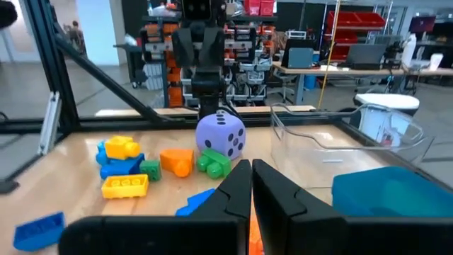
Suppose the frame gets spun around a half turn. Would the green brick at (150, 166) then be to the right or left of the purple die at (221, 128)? Right
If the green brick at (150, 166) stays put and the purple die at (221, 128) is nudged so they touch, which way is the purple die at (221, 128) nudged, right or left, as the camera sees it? Left
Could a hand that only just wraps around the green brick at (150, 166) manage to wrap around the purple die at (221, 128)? No
